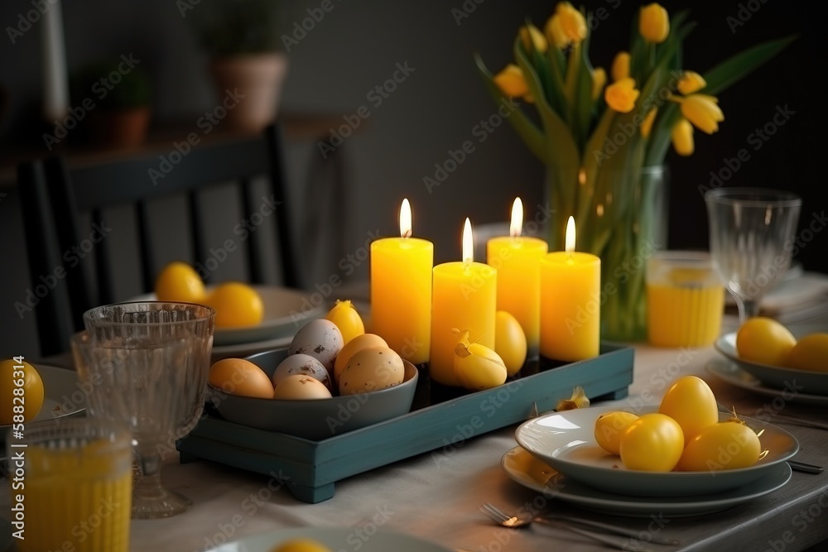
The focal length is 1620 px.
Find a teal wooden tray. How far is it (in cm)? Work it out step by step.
Location: (408, 429)
Opposite edges: (183, 459), (630, 373)
Apparent span = √((630 − 183)² + (459 − 373)²) = 455 px
Physical span ≈ 37.5 cm
Distance from the camera = focal length × physical span ÷ apparent span = 1620 × 37.5 ÷ 455 = 133.5 cm
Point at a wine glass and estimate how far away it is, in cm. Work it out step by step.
Location: (147, 382)
Opposite edges: (142, 303), (157, 516)
Apparent span = √((157 − 142)² + (516 − 303)²) = 214 px
Physical span ≈ 16.0 cm
Distance from the camera = focal length × physical span ÷ apparent span = 1620 × 16.0 ÷ 214 = 121.1 cm
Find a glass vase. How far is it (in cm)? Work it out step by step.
Location: (615, 236)
Opposite edges: (605, 171), (630, 340)
Apparent span = √((630 − 605)² + (340 − 171)²) = 171 px
Physical span ≈ 18.9 cm
Distance from the camera = focal length × physical span ÷ apparent span = 1620 × 18.9 ÷ 171 = 179.1 cm
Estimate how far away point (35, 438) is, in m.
1.093
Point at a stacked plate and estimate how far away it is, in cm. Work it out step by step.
Location: (626, 490)
Opposite edges: (504, 460), (785, 482)
Apparent span = √((785 − 504)² + (482 − 460)²) = 282 px
Physical span ≈ 21.6 cm
Distance from the camera = focal length × physical span ÷ apparent span = 1620 × 21.6 ÷ 282 = 124.1 cm
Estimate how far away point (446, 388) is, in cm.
143.1
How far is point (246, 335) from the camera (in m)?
1.681
